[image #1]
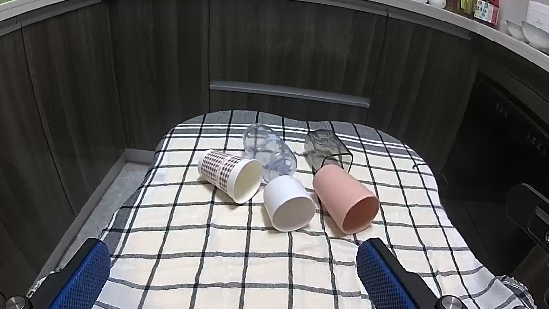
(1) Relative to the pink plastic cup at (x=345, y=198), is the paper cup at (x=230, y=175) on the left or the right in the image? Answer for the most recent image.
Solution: left
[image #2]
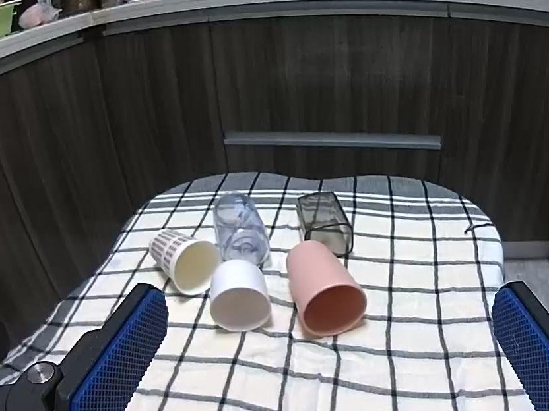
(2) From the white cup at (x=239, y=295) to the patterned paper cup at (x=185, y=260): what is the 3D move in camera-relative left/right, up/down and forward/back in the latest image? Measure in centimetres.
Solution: left 8.0 centimeters, up 2.2 centimeters, forward 5.5 centimeters
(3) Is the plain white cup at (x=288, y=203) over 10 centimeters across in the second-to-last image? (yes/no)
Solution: no
